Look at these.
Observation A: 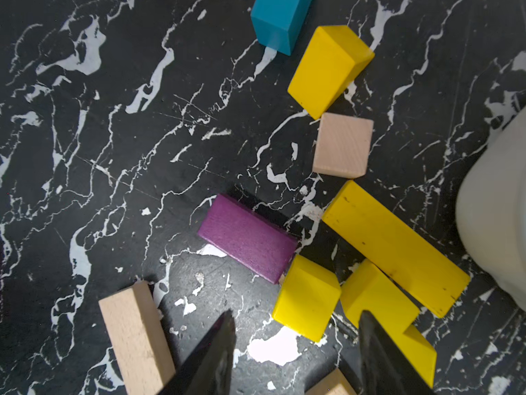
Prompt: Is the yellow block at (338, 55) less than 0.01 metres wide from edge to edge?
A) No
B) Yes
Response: A) No

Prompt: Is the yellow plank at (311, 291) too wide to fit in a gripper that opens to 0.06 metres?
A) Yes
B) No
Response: B) No

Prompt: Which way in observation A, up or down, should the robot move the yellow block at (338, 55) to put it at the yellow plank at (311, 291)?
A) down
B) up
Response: A) down

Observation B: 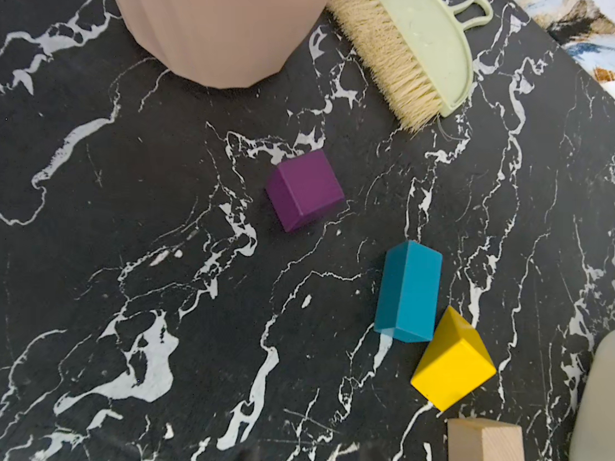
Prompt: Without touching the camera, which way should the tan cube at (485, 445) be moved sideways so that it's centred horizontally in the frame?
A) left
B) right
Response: A) left

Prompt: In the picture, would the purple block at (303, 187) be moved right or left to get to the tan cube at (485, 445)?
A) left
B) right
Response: B) right

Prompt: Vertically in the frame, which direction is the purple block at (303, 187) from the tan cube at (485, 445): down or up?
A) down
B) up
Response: B) up

